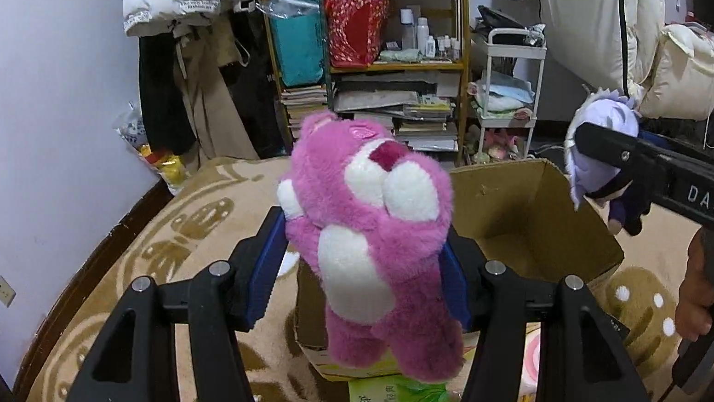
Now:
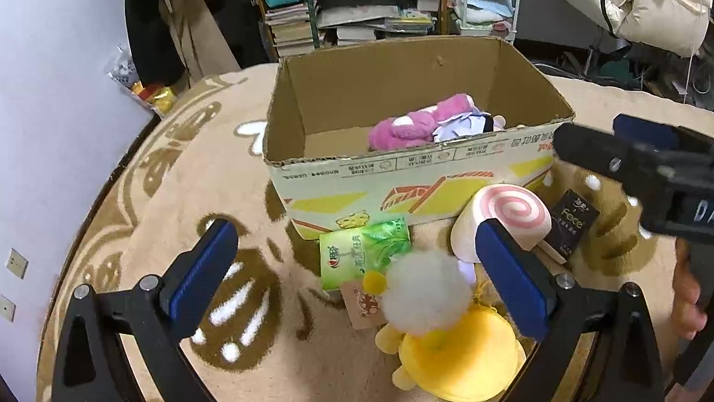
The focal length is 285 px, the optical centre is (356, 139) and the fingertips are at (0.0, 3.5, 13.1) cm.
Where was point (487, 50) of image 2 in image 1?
[530, 174]
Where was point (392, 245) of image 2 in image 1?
[428, 396]
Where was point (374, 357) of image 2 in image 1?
out of view
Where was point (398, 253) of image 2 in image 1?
out of view
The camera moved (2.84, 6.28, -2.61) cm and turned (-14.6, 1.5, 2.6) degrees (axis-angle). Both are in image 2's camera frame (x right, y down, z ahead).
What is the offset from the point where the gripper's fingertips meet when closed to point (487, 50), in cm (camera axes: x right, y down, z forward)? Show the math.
Match in image 1: (530, 174)
Lens distortion: too large to triangulate
Depth: about 28.8 cm
Right of the camera: about 14.9 cm
Down from the camera: about -10.1 cm
Offset = (right, down, depth) - fingertips = (14.9, -10.1, 28.8) - (0.0, 3.5, 13.1) = (14.9, -13.6, 15.7) cm
If I closed now, would that point be between the fingertips? no
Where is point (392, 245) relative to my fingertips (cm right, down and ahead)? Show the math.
Match in image 1: (428, 396)
Lens distortion: too large to triangulate
Depth: about 21.1 cm
Right of the camera: about 2.8 cm
Down from the camera: about 8.4 cm
Offset = (right, down, depth) - fingertips = (2.8, 8.4, 21.1) - (0.0, 3.5, 13.1) = (2.8, 4.9, 8.0) cm
If I closed now, would that point be between the fingertips? no
